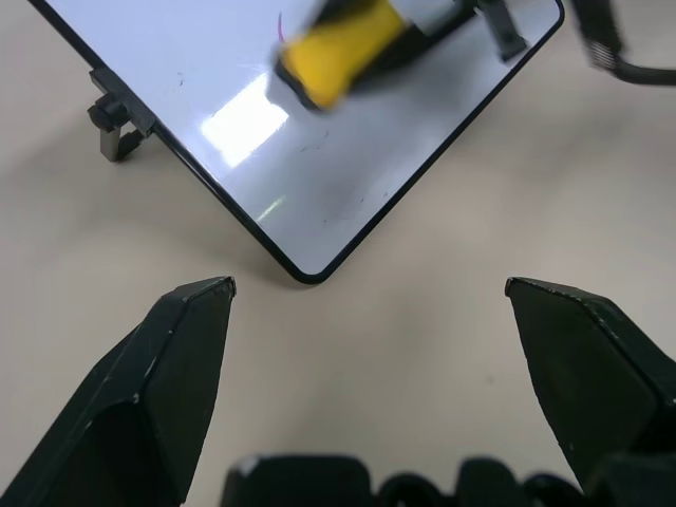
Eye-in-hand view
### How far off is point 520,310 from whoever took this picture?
99 mm.

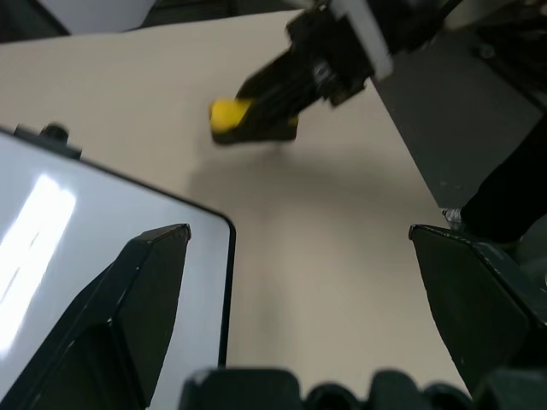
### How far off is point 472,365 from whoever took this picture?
74 mm.

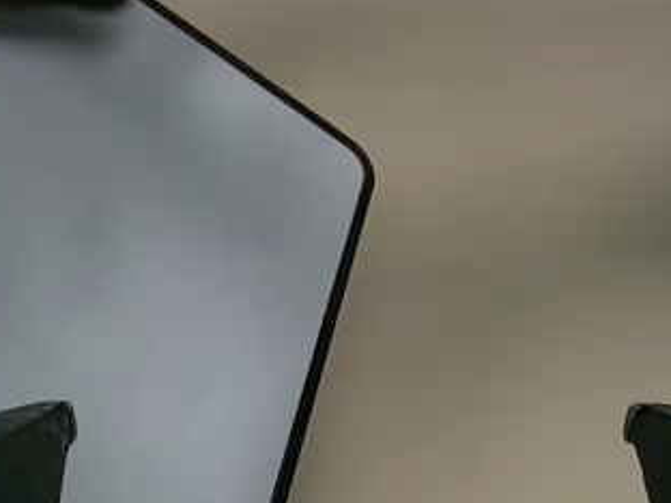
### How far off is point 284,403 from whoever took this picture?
238 mm.

